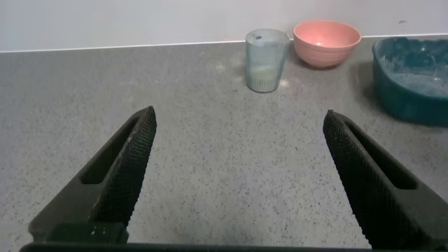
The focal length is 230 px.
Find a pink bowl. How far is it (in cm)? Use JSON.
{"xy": [327, 39], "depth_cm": 56.6}
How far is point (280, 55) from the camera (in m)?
0.42
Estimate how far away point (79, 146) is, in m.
0.40
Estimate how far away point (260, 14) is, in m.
0.61
